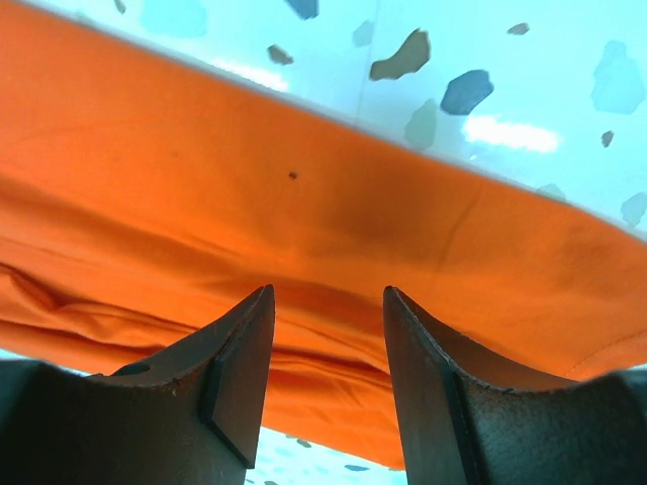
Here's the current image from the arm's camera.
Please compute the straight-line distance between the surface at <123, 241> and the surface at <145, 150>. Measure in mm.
Between the surface at <123, 241> and the surface at <145, 150>, the distance is 48 mm.
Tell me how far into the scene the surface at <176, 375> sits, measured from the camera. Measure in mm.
Along the camera's viewing axis, the surface at <176, 375> is 68 mm out.
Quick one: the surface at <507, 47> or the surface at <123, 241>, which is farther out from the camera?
Depth comparison of the surface at <123, 241> and the surface at <507, 47>: the farther is the surface at <123, 241>.
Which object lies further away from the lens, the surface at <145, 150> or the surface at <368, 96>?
Of the surface at <145, 150> and the surface at <368, 96>, the more distant from the viewpoint is the surface at <145, 150>.
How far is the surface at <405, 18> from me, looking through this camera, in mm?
In this image, the depth of the surface at <405, 18> is roughly 110 mm.
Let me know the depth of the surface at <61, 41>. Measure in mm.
The camera is separated from the surface at <61, 41> by 126 mm.
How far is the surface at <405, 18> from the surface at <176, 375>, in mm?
The surface at <176, 375> lies at a distance from the surface at <405, 18> of about 107 mm.
